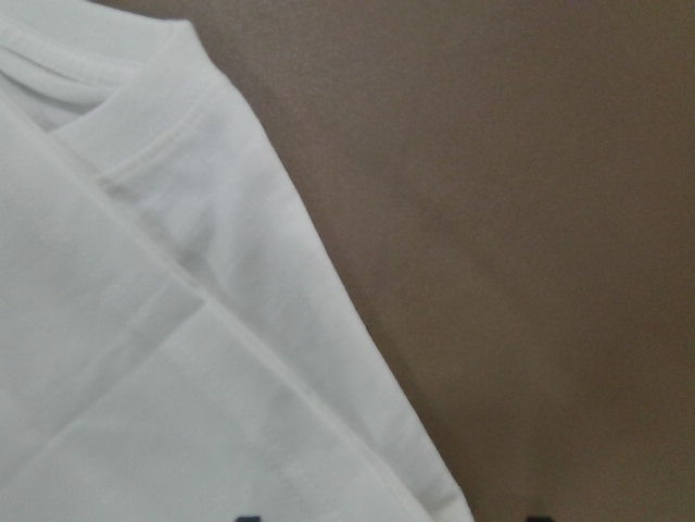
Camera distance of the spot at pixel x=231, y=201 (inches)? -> 6.3 in
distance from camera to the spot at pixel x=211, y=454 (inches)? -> 6.2 in
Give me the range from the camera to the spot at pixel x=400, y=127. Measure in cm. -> 16.4 cm
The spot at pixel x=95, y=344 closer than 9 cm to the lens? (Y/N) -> N
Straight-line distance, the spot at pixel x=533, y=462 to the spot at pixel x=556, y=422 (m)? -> 0.014 m
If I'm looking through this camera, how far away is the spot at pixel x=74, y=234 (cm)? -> 16.3 cm
